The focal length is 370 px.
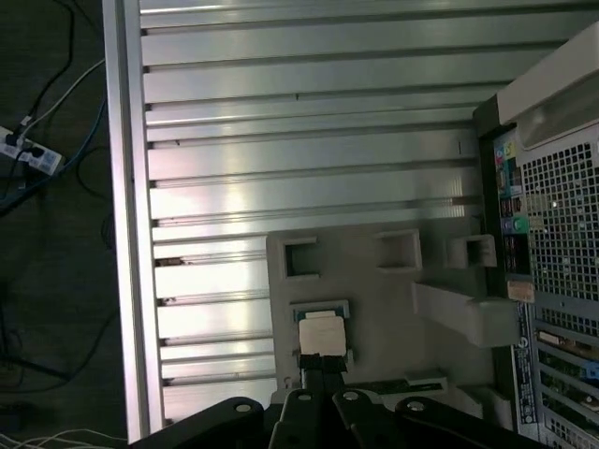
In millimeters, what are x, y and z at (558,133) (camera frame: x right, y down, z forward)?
(196, -73, 277)

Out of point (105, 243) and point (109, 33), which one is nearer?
point (109, 33)

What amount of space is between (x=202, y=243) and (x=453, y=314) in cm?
23.8

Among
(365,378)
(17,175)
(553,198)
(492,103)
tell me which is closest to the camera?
(553,198)

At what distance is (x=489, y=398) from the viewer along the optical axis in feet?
1.161

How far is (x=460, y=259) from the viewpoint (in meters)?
0.339

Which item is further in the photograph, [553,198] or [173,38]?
[173,38]

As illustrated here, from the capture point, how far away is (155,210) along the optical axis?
370 mm

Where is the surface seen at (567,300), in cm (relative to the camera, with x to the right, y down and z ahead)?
(20.5, 5.5, 28.0)

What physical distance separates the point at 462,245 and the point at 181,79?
1.047 feet

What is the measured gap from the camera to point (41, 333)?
3.787 feet

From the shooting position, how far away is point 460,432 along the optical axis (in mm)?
98

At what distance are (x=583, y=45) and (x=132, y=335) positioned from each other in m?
0.430

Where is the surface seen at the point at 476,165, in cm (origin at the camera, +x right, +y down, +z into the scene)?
(18.4, -6.6, 38.1)

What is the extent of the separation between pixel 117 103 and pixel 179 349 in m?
0.255

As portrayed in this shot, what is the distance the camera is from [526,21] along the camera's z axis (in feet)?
1.266

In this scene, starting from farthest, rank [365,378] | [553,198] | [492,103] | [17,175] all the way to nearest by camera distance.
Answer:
[17,175] → [365,378] → [492,103] → [553,198]

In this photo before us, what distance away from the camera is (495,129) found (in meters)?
0.339

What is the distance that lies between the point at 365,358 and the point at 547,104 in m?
0.270

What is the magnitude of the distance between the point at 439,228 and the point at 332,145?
0.448 feet

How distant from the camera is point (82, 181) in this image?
1.170 meters

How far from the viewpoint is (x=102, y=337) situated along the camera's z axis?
45.49 inches

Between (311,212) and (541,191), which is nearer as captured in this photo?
(541,191)
